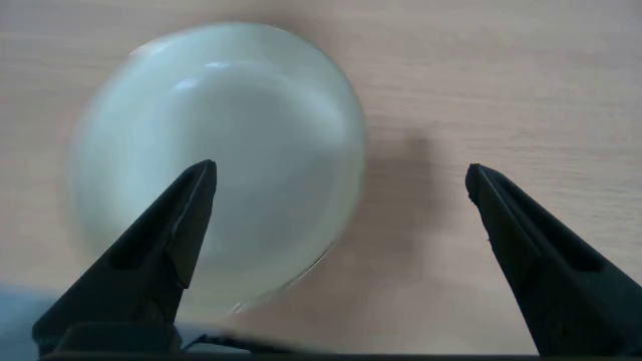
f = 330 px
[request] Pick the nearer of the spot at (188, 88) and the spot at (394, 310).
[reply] the spot at (394, 310)
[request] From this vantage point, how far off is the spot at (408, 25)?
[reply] 212 millimetres
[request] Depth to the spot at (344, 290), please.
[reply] 158 millimetres
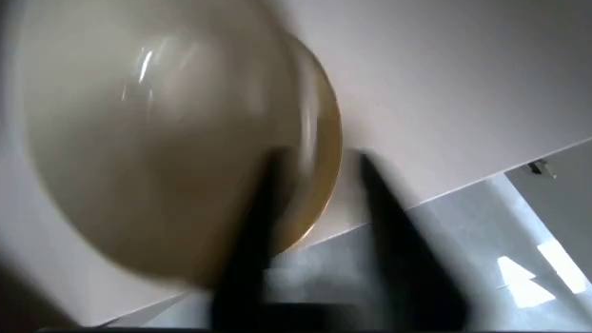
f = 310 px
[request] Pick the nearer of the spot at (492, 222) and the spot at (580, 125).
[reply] the spot at (580, 125)
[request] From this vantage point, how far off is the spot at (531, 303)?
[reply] 504 millimetres
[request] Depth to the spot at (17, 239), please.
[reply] 261 millimetres
